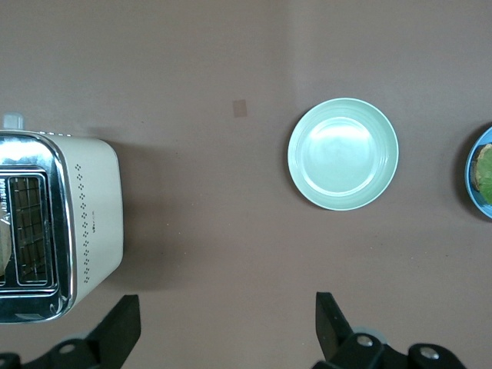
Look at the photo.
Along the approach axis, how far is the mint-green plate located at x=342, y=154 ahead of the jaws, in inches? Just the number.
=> 15.3
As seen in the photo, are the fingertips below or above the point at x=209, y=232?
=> below
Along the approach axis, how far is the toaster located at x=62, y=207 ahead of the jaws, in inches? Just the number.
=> 8.0
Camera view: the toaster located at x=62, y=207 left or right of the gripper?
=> left
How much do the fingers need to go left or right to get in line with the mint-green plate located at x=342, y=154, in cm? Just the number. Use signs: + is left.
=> -18.1
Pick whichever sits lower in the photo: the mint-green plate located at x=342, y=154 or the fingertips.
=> the fingertips
